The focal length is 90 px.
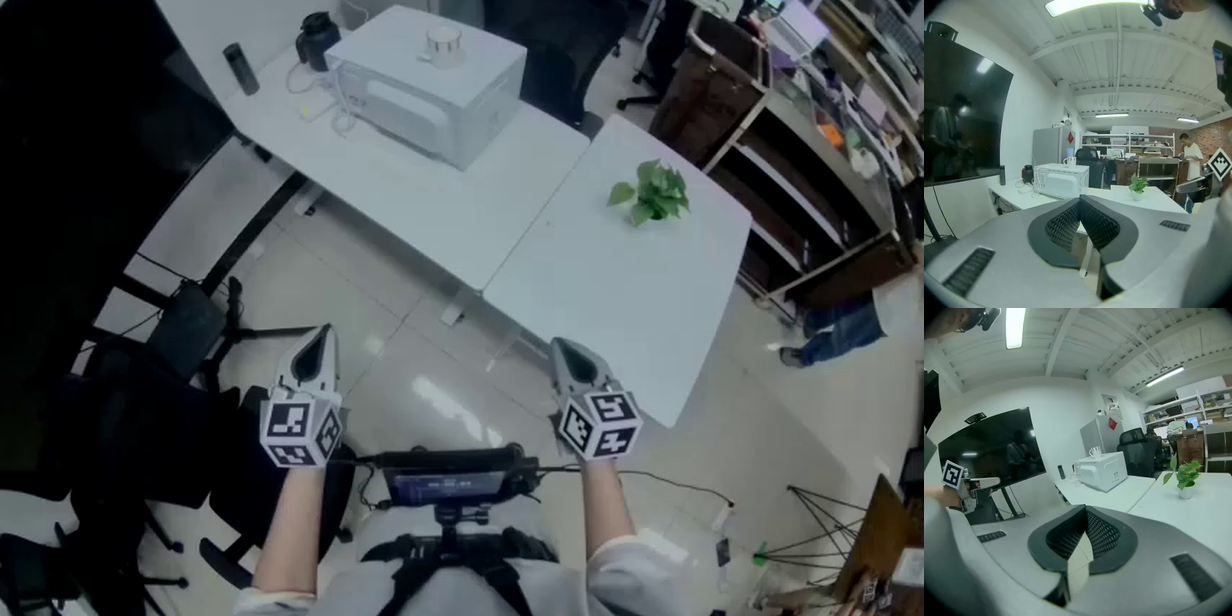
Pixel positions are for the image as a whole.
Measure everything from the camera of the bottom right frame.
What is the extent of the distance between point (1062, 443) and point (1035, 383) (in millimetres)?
1234

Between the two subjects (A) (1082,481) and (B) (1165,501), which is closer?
(B) (1165,501)

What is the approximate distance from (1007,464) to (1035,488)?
0.69 m

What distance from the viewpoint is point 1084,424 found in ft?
5.48

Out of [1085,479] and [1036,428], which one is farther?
[1036,428]

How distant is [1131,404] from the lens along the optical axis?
7.782 ft

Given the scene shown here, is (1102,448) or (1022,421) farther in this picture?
(1102,448)

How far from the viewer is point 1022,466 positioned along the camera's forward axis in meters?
0.81

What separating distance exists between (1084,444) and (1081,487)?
0.93 metres

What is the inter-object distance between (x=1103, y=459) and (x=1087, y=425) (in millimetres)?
913

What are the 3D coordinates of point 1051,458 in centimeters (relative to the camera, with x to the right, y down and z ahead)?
(-41.9, -5.3, 143.7)

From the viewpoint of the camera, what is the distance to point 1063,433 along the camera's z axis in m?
1.51

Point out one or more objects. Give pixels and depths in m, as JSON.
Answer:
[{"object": "microwave", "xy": [1102, 469], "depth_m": 0.630}, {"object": "cup", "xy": [1094, 451], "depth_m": 0.732}]

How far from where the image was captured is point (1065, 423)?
59.76 inches

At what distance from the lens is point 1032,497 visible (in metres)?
1.30

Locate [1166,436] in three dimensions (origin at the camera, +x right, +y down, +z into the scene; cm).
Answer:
(249.7, -74.5, 187.0)

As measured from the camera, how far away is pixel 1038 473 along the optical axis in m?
0.86

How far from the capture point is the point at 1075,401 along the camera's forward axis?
5.219 ft
